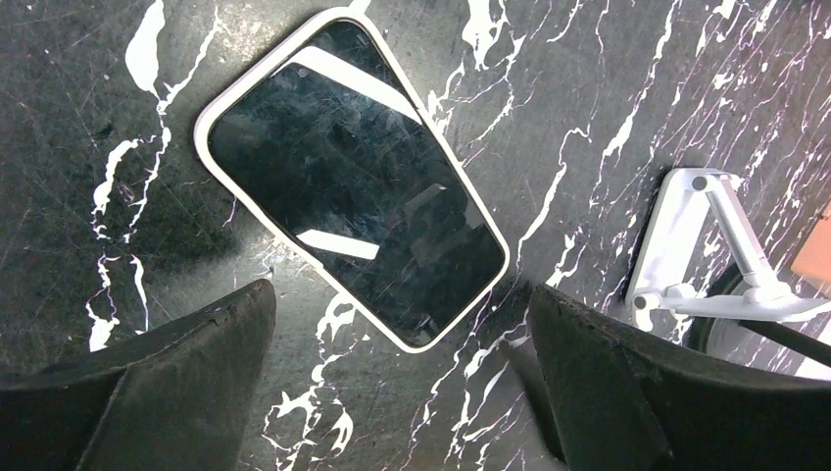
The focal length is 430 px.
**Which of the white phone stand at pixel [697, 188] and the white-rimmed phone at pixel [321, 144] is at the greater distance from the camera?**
The white phone stand

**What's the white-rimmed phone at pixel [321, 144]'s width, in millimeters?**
About 78 millimeters

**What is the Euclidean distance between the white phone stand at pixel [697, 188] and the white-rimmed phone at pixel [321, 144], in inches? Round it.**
About 10 inches

